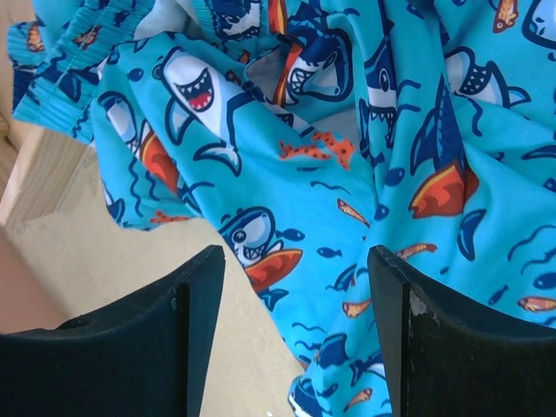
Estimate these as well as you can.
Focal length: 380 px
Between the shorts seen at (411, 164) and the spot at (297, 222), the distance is 8.8 cm.
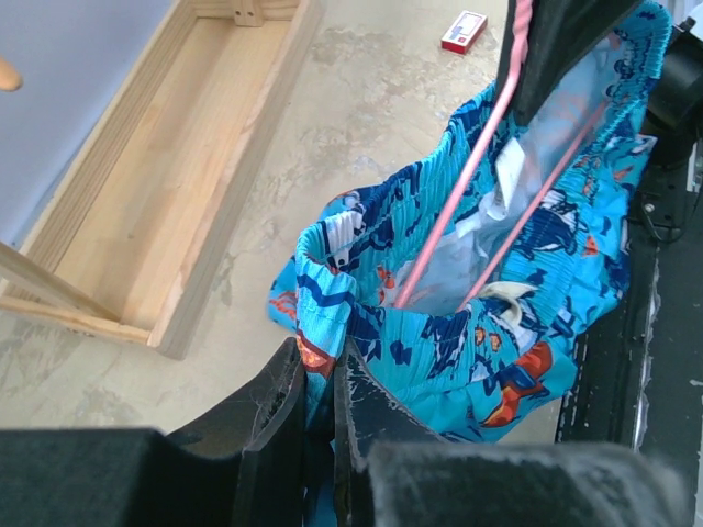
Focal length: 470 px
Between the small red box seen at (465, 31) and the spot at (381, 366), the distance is 63.6 cm.
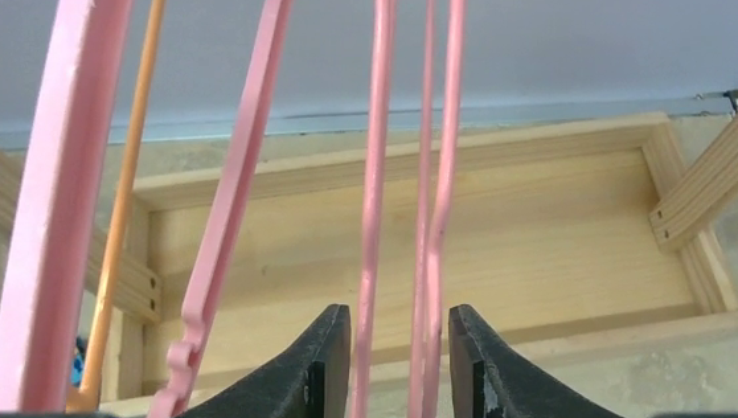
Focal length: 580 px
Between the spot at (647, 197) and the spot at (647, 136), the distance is 6.6 cm.
